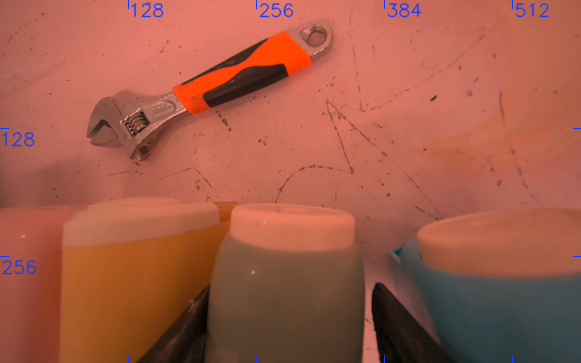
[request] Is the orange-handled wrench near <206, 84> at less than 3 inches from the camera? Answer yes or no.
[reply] No.
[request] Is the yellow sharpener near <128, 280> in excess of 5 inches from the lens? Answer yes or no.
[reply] No.
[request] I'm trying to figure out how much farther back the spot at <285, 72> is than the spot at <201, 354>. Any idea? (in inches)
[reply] Approx. 2.6 inches.
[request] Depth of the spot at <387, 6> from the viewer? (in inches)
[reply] Approx. 5.7 inches.
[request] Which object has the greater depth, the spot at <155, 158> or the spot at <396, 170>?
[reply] The spot at <155, 158>.
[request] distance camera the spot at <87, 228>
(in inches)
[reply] Approx. 3.1 inches.
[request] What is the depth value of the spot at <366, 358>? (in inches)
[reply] Approx. 5.3 inches.
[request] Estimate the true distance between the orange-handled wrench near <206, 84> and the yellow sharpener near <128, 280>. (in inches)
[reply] Approx. 4.8 inches.
